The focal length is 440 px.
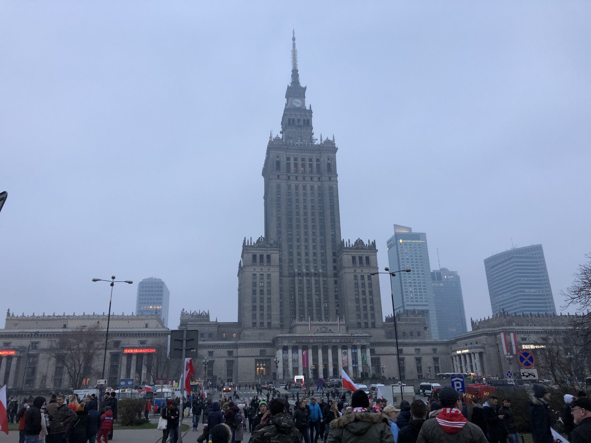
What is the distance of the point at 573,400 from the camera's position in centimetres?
841

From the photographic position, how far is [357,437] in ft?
24.0

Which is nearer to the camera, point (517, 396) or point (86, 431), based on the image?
point (86, 431)

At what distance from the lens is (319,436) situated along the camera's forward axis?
25.5 metres

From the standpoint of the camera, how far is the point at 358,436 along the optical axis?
7.32 m

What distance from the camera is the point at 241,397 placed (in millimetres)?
75250

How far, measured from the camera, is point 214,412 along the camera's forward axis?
51.9ft

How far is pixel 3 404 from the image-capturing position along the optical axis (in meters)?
16.3

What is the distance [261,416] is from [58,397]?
8043 mm

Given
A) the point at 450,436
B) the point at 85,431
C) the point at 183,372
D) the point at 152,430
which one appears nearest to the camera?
the point at 450,436

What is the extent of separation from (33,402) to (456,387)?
21.9 meters

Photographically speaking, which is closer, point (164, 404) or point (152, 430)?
point (164, 404)

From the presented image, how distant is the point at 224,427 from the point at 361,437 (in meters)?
3.92

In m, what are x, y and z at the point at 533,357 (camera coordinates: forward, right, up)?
(18.16, 9.87, -5.66)

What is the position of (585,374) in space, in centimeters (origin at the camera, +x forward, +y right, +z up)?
(5772, 3825, -2017)

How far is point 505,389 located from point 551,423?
36832 mm

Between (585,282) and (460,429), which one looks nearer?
(460,429)

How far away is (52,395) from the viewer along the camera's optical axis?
17.9 metres

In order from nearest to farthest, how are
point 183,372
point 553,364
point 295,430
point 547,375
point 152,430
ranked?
point 295,430 < point 183,372 < point 553,364 < point 152,430 < point 547,375

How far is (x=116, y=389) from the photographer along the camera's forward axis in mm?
78688

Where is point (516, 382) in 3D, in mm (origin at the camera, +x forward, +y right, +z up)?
(74375, 37531, -27316)

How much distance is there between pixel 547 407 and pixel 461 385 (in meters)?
13.0

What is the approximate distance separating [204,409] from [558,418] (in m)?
25.0
